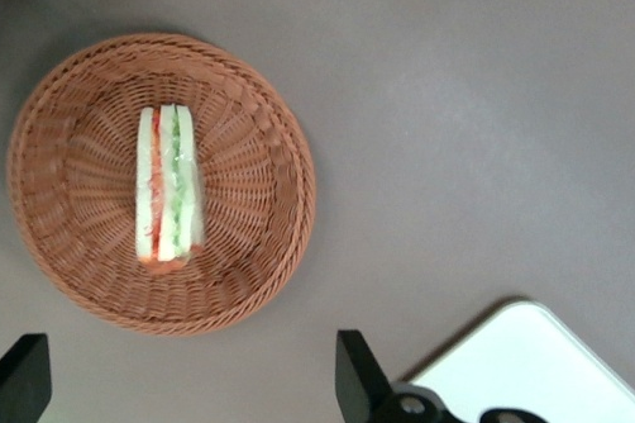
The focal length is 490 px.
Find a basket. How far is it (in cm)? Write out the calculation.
Location: (263, 283)
Opposite edges: (118, 36), (207, 331)
Size in pixels = sqrt((207 - 118)^2 + (331 - 36)^2) = 308 px
Physical size: about 29.3 cm
Depth = focal length * physical size / size in pixels = 490 * 29.3 / 308 = 46.6 cm
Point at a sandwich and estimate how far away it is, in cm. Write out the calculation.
Location: (166, 185)
Opposite edges: (135, 183), (202, 184)
Size in pixels = sqrt((202 - 135)^2 + (184 - 183)^2) = 67 px
Physical size: about 5.9 cm
Depth = focal length * physical size / size in pixels = 490 * 5.9 / 67 = 43.1 cm
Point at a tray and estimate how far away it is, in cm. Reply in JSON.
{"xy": [555, 371], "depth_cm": 52.5}
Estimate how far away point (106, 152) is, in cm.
49.3
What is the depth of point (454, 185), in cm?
48.7
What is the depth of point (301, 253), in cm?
46.0
